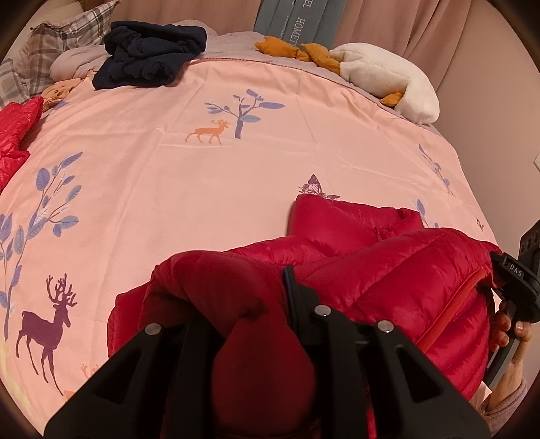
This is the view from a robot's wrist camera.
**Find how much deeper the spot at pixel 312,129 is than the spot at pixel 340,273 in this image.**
9.9 in

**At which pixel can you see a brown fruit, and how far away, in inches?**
Brown fruit not found

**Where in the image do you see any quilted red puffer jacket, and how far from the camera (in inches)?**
387,270, 5.1 in

